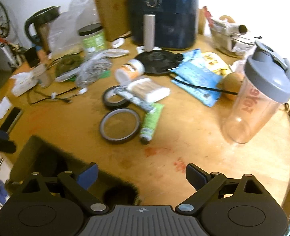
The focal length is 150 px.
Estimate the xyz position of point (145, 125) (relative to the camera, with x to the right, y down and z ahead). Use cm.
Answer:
(0.0, 1.4, 28.2)

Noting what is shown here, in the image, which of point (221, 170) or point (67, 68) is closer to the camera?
point (221, 170)

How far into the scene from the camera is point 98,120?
1.077 ft

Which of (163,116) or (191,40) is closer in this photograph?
(163,116)

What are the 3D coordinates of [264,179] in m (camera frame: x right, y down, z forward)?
(0.241, 0.113, 0.215)

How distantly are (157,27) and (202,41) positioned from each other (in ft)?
0.805

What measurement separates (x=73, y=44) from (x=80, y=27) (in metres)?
0.079

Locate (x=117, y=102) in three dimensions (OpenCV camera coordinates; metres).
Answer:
(-0.061, -0.035, 0.333)

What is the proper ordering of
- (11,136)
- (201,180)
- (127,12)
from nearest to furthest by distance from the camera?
(201,180) < (11,136) < (127,12)

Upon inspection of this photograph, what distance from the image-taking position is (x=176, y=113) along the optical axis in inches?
12.69

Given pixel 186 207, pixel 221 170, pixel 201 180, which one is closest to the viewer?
pixel 186 207

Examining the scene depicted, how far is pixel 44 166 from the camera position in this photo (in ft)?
0.737

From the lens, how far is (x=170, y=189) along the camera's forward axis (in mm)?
227

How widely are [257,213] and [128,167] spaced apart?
0.231m

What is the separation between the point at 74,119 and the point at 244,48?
58.6cm

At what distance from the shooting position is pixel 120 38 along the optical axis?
0.598 metres

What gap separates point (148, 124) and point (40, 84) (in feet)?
1.388

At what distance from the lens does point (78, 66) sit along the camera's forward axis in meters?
0.434

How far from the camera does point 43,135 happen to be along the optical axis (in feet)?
1.041

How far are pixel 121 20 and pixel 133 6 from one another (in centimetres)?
15.3

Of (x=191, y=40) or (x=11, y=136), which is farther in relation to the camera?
(x=191, y=40)

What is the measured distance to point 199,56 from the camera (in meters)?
0.404

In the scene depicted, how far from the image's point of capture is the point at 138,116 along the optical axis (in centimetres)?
31.0
